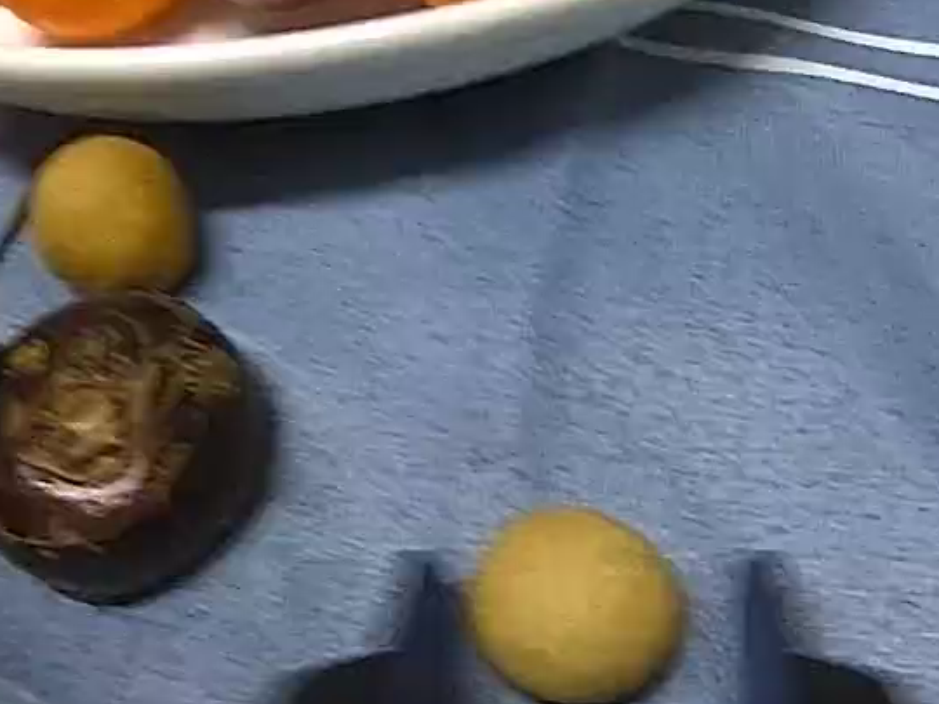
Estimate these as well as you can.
Grasp planning: width of the small yellow fruit? Tell me briefly. Answer: Probably around 25 millimetres.
